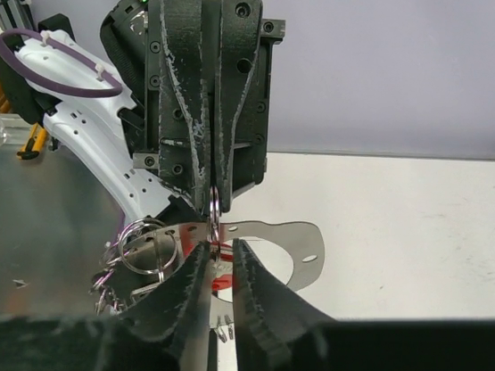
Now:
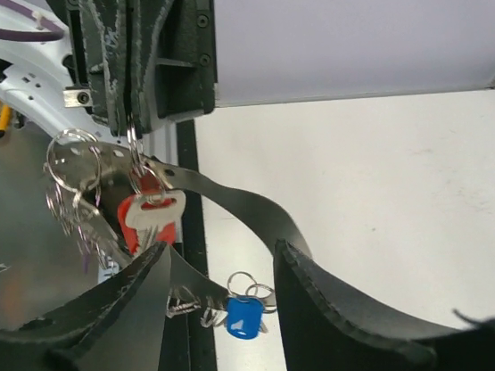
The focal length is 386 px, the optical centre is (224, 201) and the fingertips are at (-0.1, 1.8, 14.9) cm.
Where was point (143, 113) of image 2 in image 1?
[225, 196]
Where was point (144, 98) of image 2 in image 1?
[227, 184]
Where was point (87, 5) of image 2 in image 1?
[172, 94]
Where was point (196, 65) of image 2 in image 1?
[252, 144]
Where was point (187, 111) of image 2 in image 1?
[244, 185]
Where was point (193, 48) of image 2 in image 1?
[250, 129]
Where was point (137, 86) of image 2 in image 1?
[222, 174]
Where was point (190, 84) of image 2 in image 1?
[244, 159]
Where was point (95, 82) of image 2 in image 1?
[164, 151]
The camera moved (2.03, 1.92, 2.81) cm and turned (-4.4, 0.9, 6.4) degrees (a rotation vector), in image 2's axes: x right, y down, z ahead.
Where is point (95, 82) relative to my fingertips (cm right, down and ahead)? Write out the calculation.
In image 1: (164, 151)
Lens distortion: small
Without the rotation = (164, 151) rotated by (4.4, -0.9, -6.4) degrees = (150, 128)
Shift in x = 150 - 95 = 55 px
Pixels from centre = 150 - 224 = -74 px
Depth = (focal length * move right - pixels from centre * move ahead) / shift = (386 * 2.03 - (-74) * 2.81) / 55 = (783.58 - (-207.94)) / 55 = 991.52 / 55 = 18.0 cm
Right of the camera = (x - centre x) * depth / focal length = (95 - 224) * 18.0 / 386 = -6.0 cm
Down from the camera = (y - centre y) * depth / focal length = (82 - 201) * 18.0 / 386 = -5.5 cm
Offset = (right, down, depth) - fingertips = (-6.0, -5.5, 18.0) - (-0.1, 1.8, 14.9) = (-5.9, -7.3, 3.1) cm
Between the fingers? no
